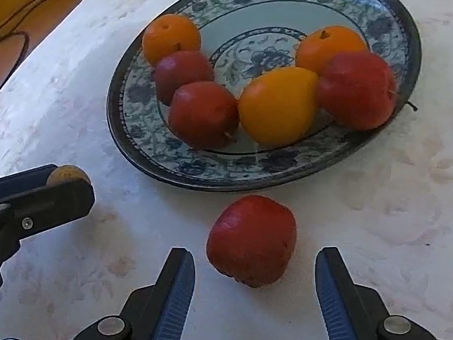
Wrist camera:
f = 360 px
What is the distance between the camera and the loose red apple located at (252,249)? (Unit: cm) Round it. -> 12
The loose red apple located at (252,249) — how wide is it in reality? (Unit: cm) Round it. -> 3
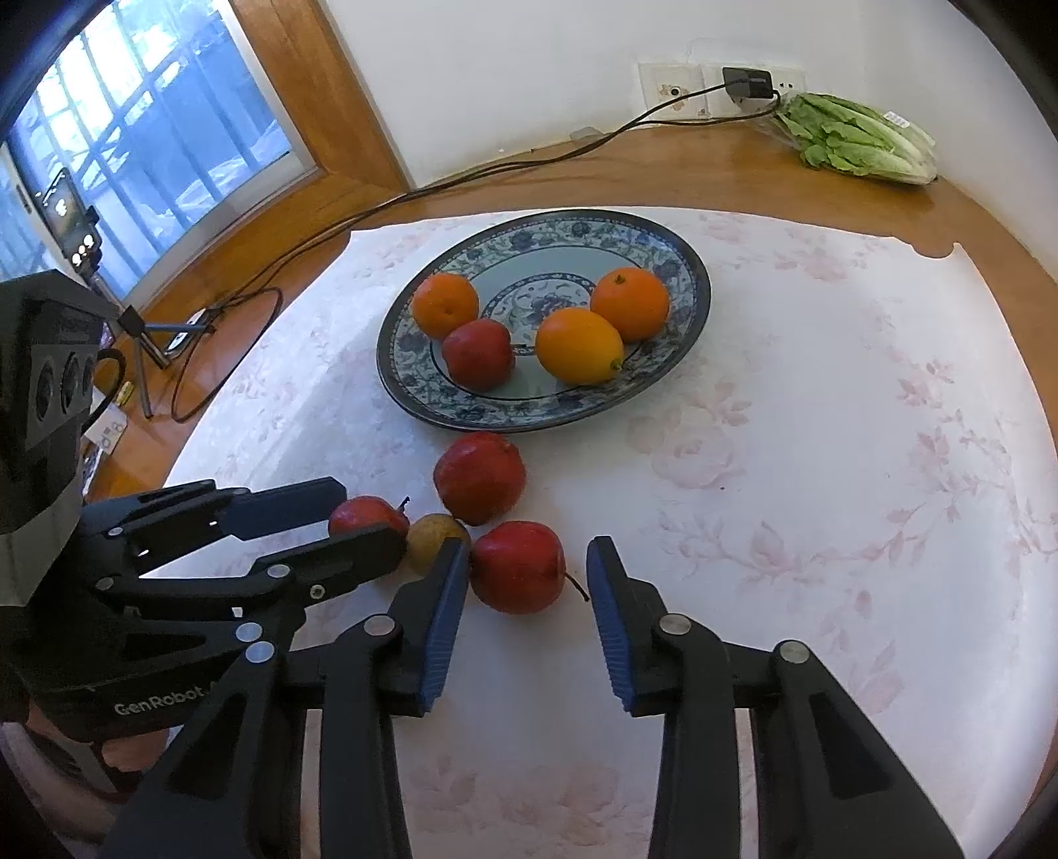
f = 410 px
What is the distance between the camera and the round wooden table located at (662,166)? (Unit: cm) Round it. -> 32
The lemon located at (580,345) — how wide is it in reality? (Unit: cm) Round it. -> 4
